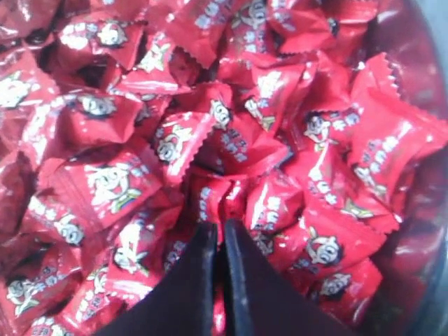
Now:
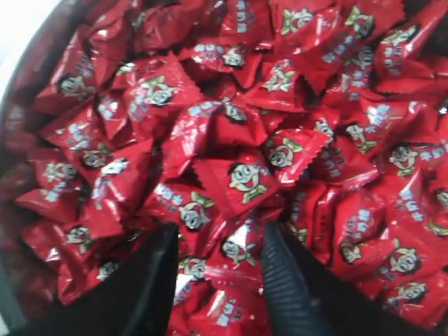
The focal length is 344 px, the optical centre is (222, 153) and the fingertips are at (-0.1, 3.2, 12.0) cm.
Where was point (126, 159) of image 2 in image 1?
out of view
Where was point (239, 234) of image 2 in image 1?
[126, 243]
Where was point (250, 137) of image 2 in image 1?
[115, 133]
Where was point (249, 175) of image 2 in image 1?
[116, 179]
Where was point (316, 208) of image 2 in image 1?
[223, 201]
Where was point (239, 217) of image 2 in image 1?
[111, 229]
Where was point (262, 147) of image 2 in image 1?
[151, 139]
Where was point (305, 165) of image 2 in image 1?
[191, 157]
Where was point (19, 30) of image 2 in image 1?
out of view
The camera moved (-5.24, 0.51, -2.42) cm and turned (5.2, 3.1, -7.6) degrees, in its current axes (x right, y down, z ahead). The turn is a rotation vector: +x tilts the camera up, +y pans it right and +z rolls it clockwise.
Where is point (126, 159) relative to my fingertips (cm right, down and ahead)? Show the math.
In image 1: out of view, so can't triangulate
Depth ≈ 15.0 cm
Right of the camera = (x - centre x) · depth / focal length = (126 - 222) · 15.0 / 344 = -4.2 cm
Down from the camera = (y - centre y) · depth / focal length = (159 - 153) · 15.0 / 344 = 0.3 cm
From the fingertips = (right, down, depth) - fingertips = (-4.2, 0.3, 15.0) - (-0.1, 3.2, 12.0) = (-4.1, -2.9, 3.0) cm
Between the fingers? no
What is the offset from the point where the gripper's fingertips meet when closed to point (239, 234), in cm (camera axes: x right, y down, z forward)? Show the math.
In image 1: (126, 243)
Lens distortion: small
With the camera's turn undone = (126, 243) rotated by (-5.2, -3.1, 7.6) degrees = (89, 264)
Disparity in x = 89 - 239 = -150 px
Pixels from centre = 89 - 222 = -133 px
Depth = (focal length · move right - pixels from centre · move ahead) / disparity = (344 · (-5.24) - (-133) · (-2.42)) / (-150) = (-1802.56 - 321.86) / (-150) = -2124.42 / (-150) = 14.2 cm
Right of the camera = (x - centre x) · depth / focal length = (239 - 222) · 14.2 / 344 = 0.7 cm
Down from the camera = (y - centre y) · depth / focal length = (234 - 153) · 14.2 / 344 = 3.3 cm
From the fingertips = (right, down, depth) - fingertips = (0.7, 3.3, 14.2) - (-0.1, 3.2, 12.0) = (0.8, 0.1, 2.2) cm
Between the fingers? no
